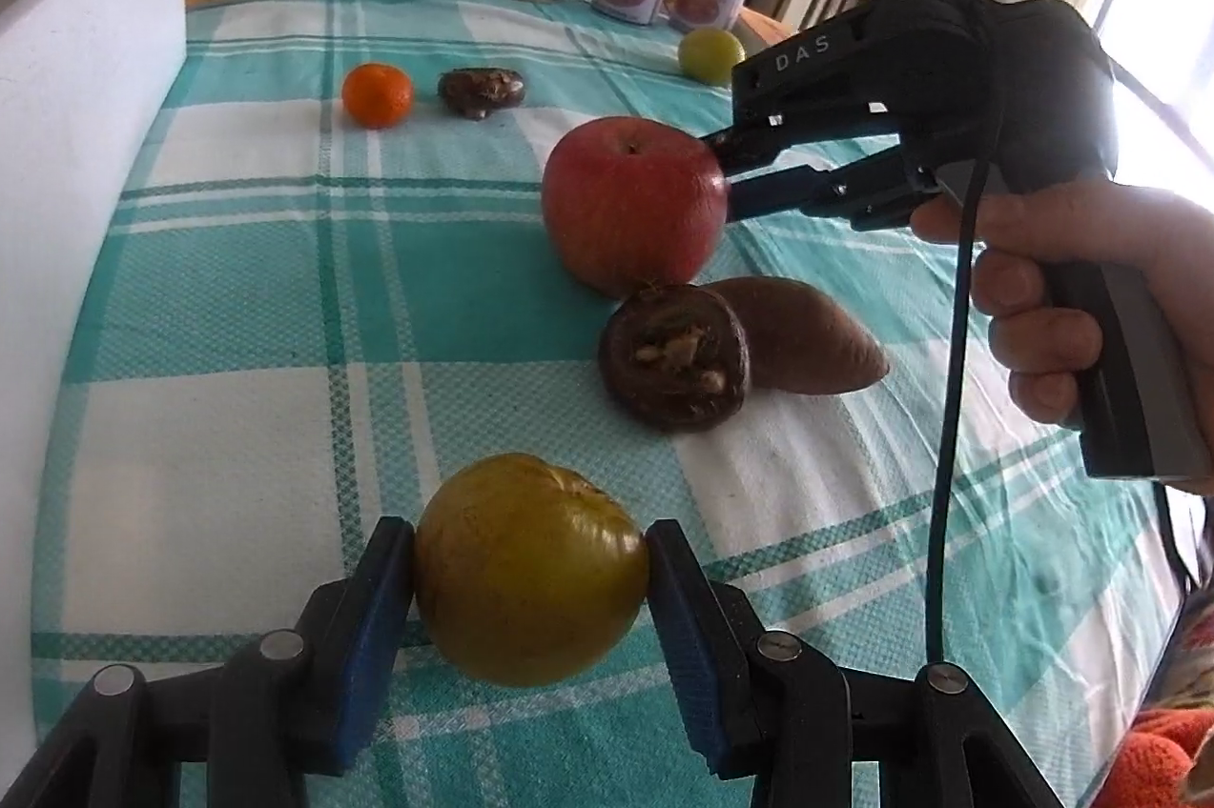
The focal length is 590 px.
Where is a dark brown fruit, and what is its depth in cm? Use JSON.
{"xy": [673, 358], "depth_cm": 16.5}
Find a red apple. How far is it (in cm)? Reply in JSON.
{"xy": [636, 195], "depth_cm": 17.4}
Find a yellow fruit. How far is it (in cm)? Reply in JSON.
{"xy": [530, 565], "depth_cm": 9.8}
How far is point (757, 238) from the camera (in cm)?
26.4
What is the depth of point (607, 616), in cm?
10.2
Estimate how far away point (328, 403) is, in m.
0.16
